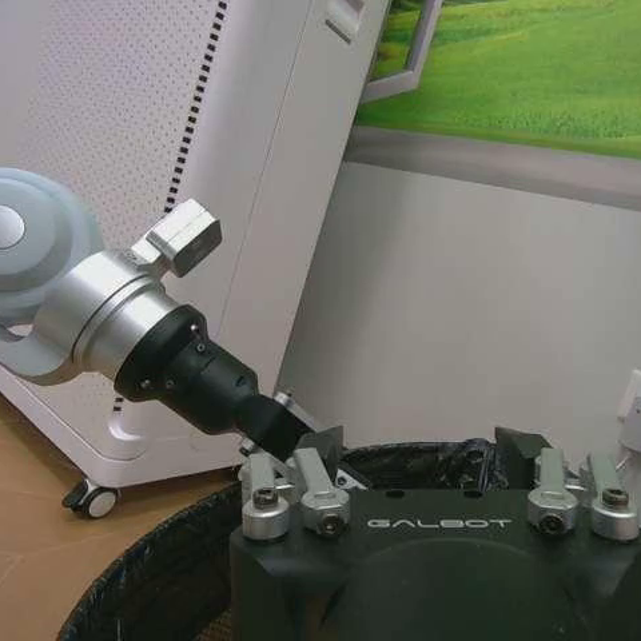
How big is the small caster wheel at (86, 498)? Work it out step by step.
True span ~ 6.3 cm
Opposite edges: (70, 492), (112, 508)
Span in the image = sqrt((112 - 70)**2 + (508 - 492)**2) = 45 px
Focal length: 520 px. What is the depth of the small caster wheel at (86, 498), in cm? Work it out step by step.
Distance = focal length * true span / span in the image = 520 * 6.3 / 45 = 72.8 cm
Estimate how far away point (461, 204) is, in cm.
107.7
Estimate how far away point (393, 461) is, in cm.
33.4
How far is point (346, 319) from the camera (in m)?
1.220
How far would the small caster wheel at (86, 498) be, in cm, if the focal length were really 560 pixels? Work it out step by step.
Distance = focal length * true span / span in the image = 560 * 6.3 / 45 = 78.4 cm
